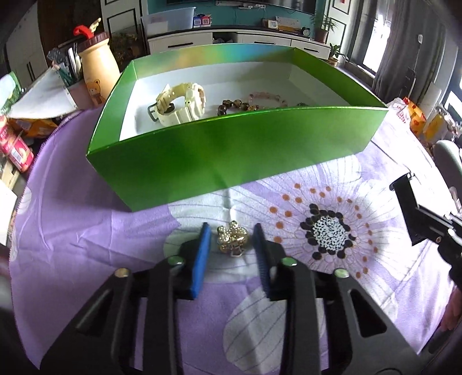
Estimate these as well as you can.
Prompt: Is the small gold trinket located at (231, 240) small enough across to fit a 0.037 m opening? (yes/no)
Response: yes

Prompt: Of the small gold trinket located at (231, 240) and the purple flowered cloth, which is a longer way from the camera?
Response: the purple flowered cloth

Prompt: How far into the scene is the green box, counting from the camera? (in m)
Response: around 0.102 m

